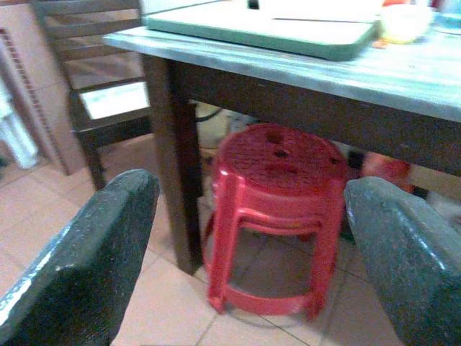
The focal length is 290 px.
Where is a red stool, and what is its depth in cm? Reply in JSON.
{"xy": [277, 210], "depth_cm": 54.3}
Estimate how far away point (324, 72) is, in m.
0.359
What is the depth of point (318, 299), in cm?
73.3
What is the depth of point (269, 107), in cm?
43.7
